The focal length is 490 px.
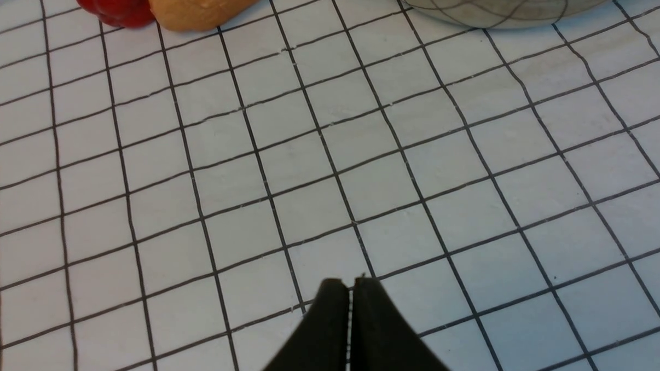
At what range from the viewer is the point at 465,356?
27.7cm

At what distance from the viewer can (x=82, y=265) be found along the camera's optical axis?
32.7 cm

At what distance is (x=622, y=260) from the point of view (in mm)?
289

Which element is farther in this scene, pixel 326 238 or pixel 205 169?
pixel 205 169

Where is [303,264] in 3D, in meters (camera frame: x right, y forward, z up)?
(-0.017, 0.310, -0.050)

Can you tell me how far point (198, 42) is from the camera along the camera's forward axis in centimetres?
39.4

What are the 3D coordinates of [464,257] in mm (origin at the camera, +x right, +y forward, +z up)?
(82, 300, -44)

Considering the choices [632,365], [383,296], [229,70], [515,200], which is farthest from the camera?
[229,70]

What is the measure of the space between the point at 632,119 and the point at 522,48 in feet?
0.291

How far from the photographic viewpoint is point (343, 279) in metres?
0.302

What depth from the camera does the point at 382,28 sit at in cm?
37.9

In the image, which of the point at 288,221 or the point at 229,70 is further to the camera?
the point at 229,70

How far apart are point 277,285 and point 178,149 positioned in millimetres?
127

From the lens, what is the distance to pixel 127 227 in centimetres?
33.5

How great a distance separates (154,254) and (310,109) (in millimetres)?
145

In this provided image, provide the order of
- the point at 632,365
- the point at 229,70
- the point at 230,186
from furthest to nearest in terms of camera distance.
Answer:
the point at 229,70 → the point at 230,186 → the point at 632,365

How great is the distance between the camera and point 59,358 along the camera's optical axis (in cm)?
30.3

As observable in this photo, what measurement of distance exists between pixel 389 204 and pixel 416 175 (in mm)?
27

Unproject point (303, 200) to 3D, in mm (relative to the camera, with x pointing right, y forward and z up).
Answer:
(-18, 328, -10)

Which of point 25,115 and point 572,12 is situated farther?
point 25,115

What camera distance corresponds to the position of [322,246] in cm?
31.3

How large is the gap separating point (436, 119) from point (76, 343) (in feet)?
0.895

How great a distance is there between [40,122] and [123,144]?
0.072 meters
